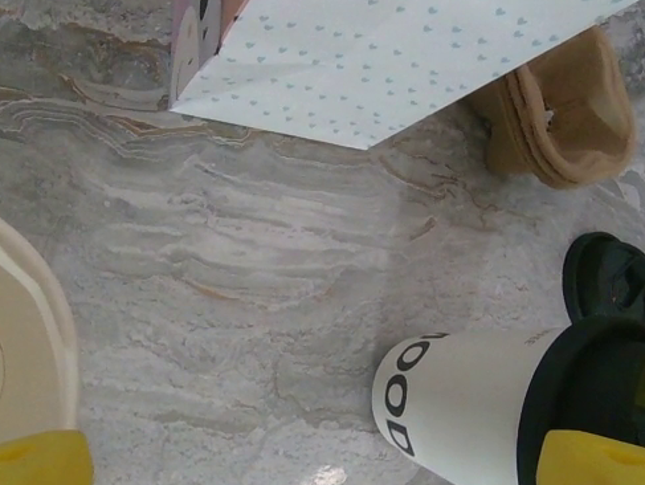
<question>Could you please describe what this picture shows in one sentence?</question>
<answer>A grey marble-patterned surface holds a white cup with dark lettering lying on its side, a brown molded cardboard-like holder, a white item patterned with small hearts, and a beige rounded object at the left edge.</answer>
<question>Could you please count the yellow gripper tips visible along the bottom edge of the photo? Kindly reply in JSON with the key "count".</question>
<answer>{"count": 2}</answer>
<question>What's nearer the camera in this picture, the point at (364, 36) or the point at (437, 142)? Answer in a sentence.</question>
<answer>Looking at the point at (364, 36) and the point at (437, 142), what sits nearer the lens is the point at (364, 36).</answer>
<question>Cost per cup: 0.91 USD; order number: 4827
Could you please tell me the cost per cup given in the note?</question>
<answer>The cost per cup is 0.91 USD.</answer>
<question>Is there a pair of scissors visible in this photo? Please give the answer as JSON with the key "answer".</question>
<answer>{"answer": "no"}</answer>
